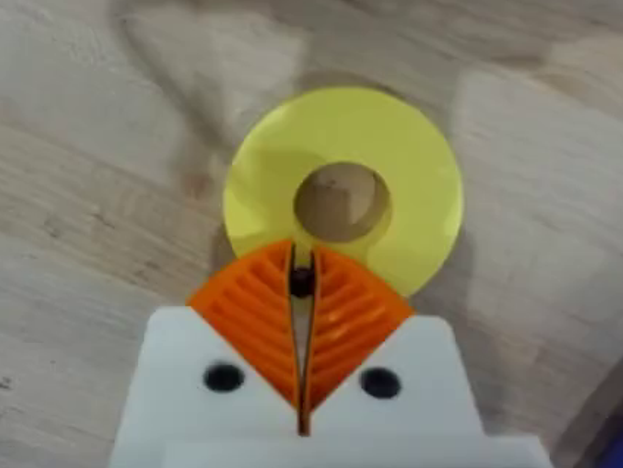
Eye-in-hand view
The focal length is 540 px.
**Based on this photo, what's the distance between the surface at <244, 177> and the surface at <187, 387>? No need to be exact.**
Close to 9 centimetres.

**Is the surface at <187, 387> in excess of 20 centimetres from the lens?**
No

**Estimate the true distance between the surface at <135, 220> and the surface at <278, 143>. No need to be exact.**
Best guess: 7 centimetres.

